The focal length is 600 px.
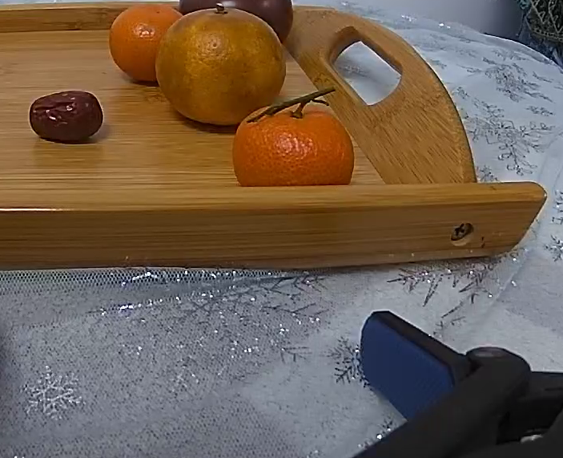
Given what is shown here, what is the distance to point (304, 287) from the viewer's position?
175 mm

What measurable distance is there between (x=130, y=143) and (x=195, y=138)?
2.6cm

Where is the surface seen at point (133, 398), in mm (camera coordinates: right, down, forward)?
(-34, 41, 136)

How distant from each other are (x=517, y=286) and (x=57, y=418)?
0.144 metres

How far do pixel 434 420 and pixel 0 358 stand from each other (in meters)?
0.110

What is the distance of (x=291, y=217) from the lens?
6.43 inches

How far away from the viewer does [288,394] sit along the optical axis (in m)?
0.145

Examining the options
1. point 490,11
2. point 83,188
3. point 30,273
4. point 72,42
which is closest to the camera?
point 30,273

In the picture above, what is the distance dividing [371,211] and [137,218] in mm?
65

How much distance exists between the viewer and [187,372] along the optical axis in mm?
146

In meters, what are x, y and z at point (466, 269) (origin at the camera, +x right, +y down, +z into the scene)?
(0.061, 0.014, 0.190)

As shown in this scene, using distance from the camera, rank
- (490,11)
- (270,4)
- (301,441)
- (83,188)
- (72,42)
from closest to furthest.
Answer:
(301,441) → (83,188) → (270,4) → (72,42) → (490,11)

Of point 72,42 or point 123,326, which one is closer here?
point 123,326

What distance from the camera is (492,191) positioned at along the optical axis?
7.04 inches

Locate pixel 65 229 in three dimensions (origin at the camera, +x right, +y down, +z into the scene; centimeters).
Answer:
(-5.7, 0.1, 15.1)

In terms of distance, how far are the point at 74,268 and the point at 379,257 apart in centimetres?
8.9

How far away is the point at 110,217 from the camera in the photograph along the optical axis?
15.1 centimetres

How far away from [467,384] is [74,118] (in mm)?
174

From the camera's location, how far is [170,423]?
0.433 ft

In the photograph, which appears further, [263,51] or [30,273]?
[263,51]

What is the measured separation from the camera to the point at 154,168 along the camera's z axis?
0.206 m

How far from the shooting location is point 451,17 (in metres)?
0.731

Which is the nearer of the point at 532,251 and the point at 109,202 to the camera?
the point at 109,202
